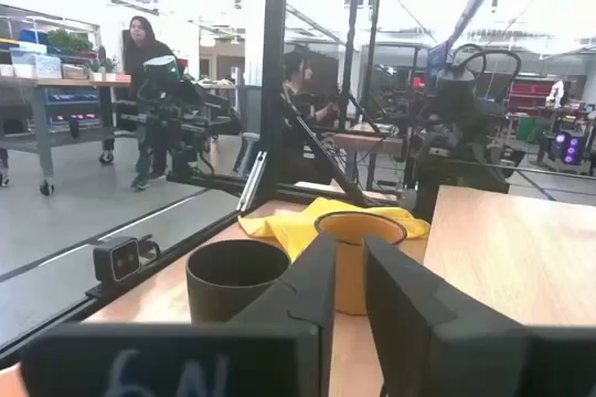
To be in line with the black cup at (236, 275), the fingertips should slide 0.07 m to the left.
Viewed through the wrist-mounted camera, the black cup at (236, 275) is displaced vertically from the gripper's boresight by 0.11 m down.
Along the tool axis, the black cup at (236, 275) sits beyond the tool tip by 0.16 m.
